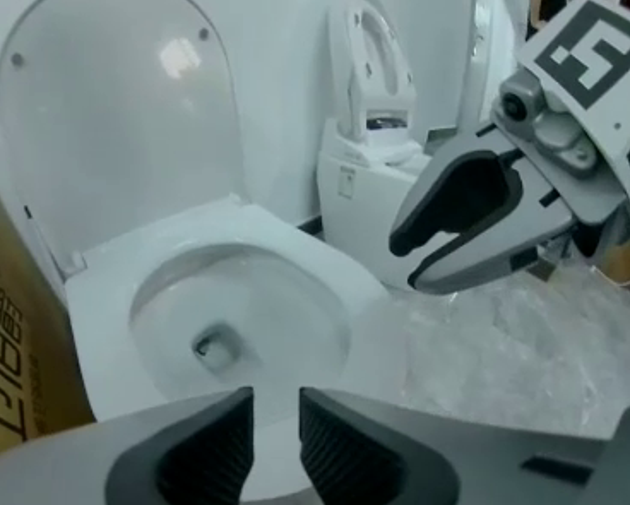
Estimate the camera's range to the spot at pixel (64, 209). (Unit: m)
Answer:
The spot at pixel (64, 209) lies at roughly 0.265 m from the camera.
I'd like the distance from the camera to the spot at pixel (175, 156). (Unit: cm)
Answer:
Along the camera's viewing axis, the spot at pixel (175, 156) is 37.5 cm out.
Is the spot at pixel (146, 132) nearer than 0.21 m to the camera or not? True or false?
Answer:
false
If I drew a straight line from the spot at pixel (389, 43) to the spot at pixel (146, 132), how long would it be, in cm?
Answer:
Taking depth into account, the spot at pixel (389, 43) and the spot at pixel (146, 132) are 95.8 cm apart.
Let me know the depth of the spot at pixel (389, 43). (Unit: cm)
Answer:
The depth of the spot at pixel (389, 43) is 82.9 cm.
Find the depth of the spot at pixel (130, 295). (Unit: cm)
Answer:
From the viewpoint of this photo, the spot at pixel (130, 295) is 27.7 cm away.
